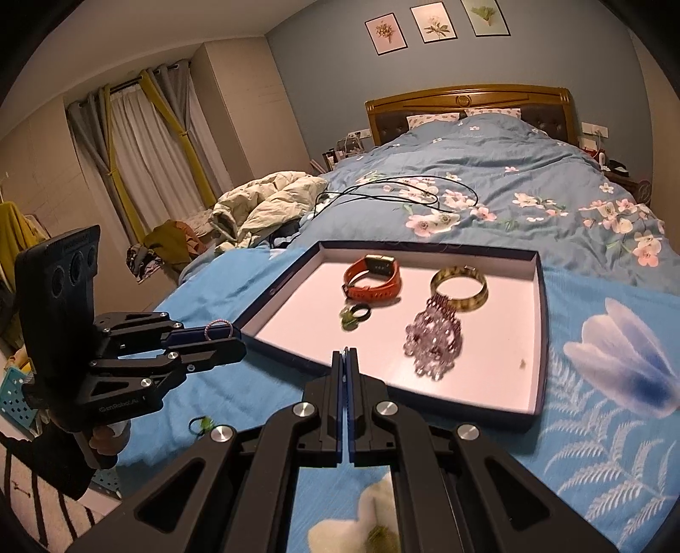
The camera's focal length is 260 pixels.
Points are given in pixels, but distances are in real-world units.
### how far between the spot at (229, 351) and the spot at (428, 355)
About 153 mm, straight-line.

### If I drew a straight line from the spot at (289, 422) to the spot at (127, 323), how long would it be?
The distance is about 176 mm.

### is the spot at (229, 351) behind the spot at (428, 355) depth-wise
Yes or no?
No

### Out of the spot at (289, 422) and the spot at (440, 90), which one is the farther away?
The spot at (440, 90), it's more distant.

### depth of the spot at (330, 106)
2189 mm from the camera.

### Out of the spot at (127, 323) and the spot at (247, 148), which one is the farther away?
I think the spot at (247, 148).

